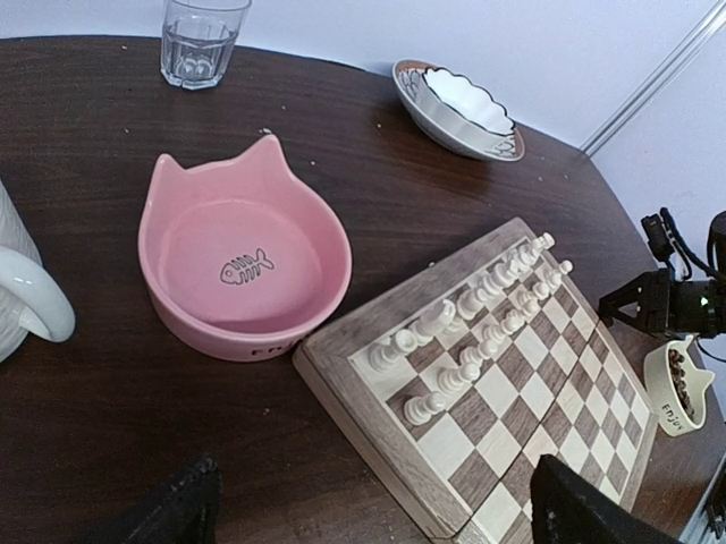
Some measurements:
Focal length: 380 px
How much distance separates the camera from the point at (58,200)?
A) 201 mm
B) 380 mm

A)

Which is nearer in depth, the point at (557,415) or the point at (176,458)?
A) the point at (176,458)
B) the point at (557,415)

A)

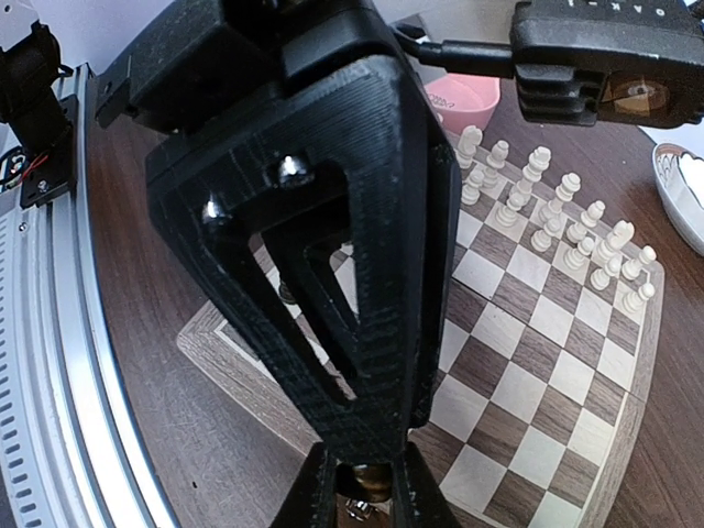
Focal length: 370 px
How much distance separates the camera from the point at (114,447)?
A) 183 mm
B) 98 mm
C) 340 mm
D) 53 mm

A)

Which is nearer in depth, the point at (602,173) or the point at (546,228)?
A) the point at (546,228)
B) the point at (602,173)

A)

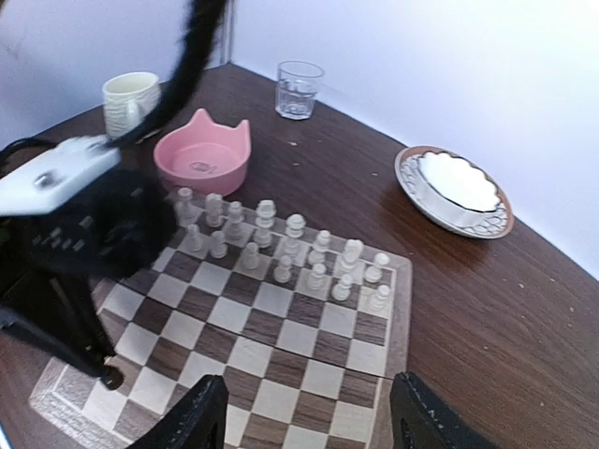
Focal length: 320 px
How much distance separates the camera from the point at (534,228)?
A) 994 mm
B) 490 mm

B)

Which is nearer in depth, the point at (349,269) or the point at (387,50)?
A) the point at (349,269)
B) the point at (387,50)

A)

